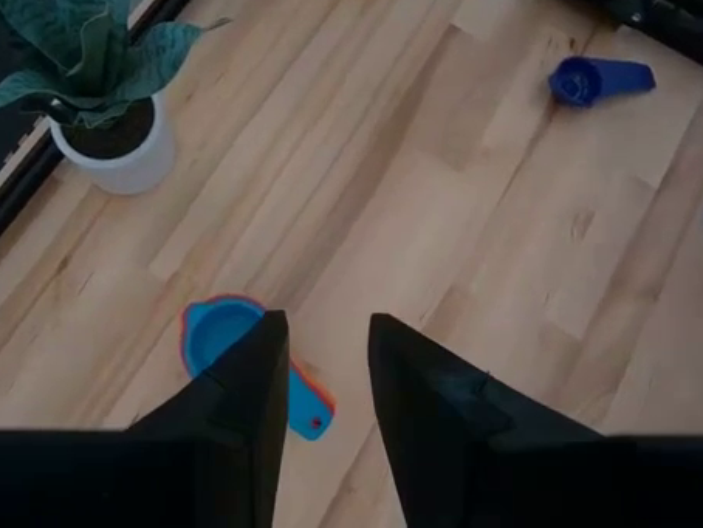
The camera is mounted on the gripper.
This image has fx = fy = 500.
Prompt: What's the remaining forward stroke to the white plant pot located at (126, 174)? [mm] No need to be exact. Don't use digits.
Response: Three hundred thirty-seven millimetres.

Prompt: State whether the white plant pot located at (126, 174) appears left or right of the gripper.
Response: Left.

